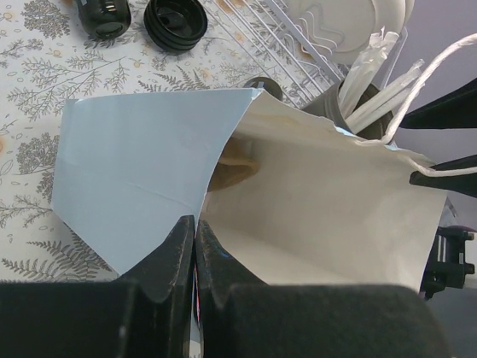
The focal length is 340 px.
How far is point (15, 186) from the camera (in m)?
0.37
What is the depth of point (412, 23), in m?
0.64
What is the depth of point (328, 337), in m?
0.03
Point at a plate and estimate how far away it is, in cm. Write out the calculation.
Pixel: (351, 8)
Edges: (293, 20), (404, 20)
Apparent size = 404 - 293 = 111 px
True size ≈ 17.7 cm
Depth = focal length · true size / apparent size = 340 · 17.7 / 111 = 54.2 cm
